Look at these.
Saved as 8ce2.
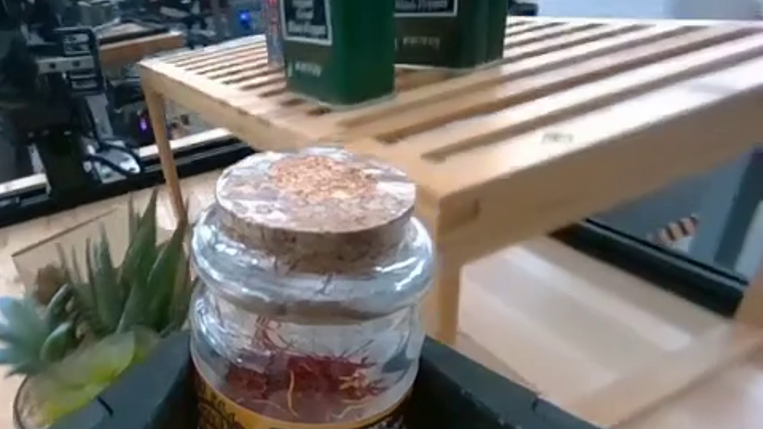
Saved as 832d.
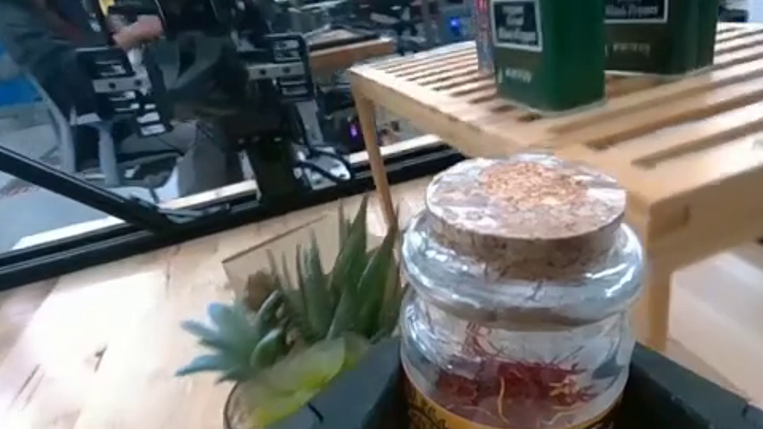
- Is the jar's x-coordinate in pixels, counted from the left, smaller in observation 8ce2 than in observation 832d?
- Yes.
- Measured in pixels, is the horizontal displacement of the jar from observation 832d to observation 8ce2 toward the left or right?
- Left.
